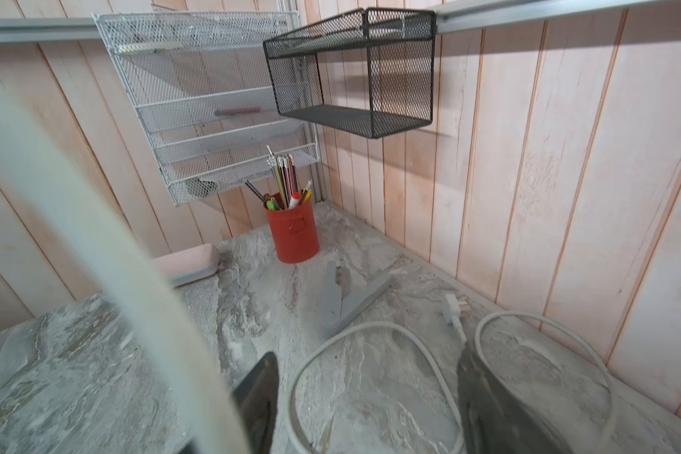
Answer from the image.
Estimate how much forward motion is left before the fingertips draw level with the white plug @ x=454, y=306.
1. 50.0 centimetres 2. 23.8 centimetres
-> 2. 23.8 centimetres
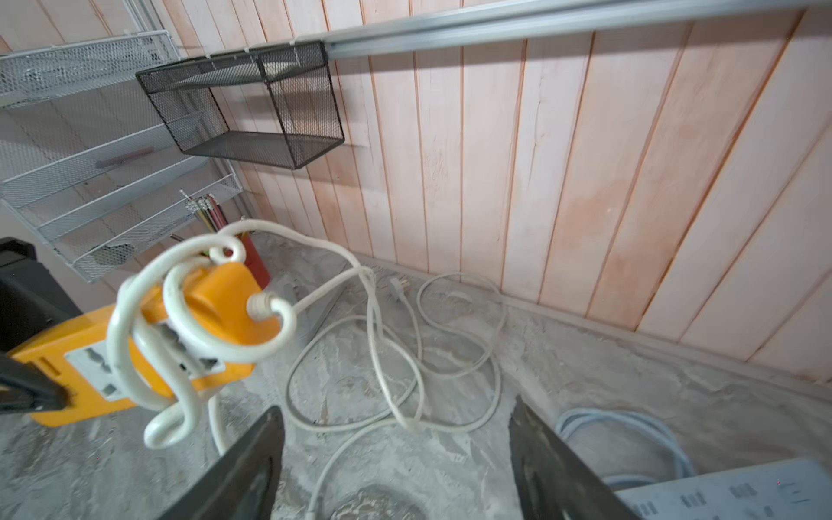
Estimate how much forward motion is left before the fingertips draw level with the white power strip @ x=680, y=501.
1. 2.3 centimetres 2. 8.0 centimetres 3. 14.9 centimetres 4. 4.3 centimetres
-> 2. 8.0 centimetres
